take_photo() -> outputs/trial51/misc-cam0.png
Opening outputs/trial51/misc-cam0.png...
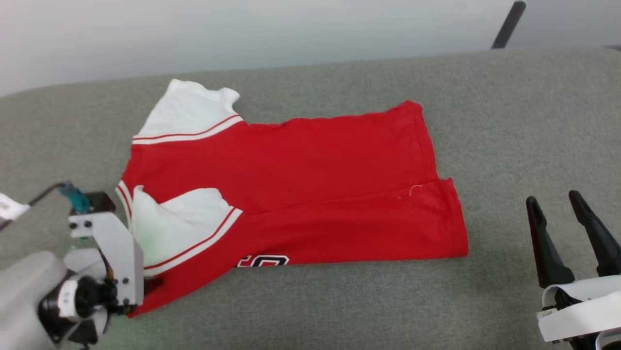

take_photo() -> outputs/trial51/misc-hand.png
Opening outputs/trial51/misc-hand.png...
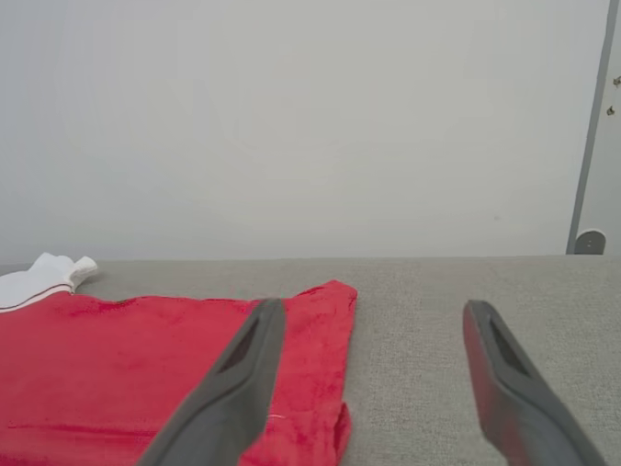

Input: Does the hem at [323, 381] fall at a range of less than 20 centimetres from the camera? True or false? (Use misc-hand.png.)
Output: False
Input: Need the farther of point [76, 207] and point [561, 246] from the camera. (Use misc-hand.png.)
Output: point [76, 207]
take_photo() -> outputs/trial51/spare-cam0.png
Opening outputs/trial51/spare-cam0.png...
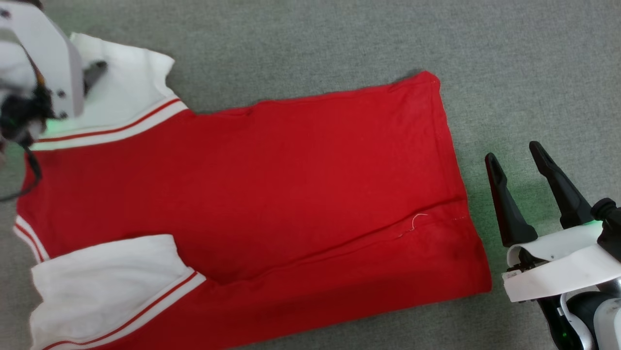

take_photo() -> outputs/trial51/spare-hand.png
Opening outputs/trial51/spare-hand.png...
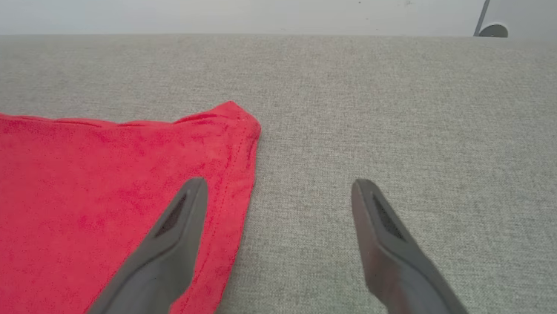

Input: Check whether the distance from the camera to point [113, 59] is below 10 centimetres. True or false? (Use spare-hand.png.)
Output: False
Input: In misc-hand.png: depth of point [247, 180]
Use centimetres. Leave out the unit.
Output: 64.6
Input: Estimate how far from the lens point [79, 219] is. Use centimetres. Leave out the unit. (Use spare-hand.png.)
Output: 19.3
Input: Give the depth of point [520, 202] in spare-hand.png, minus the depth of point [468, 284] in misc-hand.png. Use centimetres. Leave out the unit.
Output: -20.5
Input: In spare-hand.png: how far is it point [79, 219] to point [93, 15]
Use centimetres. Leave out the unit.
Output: 45.8
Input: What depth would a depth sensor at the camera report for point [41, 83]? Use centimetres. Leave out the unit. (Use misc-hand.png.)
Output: 63.4
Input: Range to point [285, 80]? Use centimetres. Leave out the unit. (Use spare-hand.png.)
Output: 27.4
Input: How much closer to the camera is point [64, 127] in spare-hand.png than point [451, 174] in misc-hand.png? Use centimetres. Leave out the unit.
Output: 35.0
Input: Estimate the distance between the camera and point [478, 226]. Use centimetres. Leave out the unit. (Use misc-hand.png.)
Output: 61.6
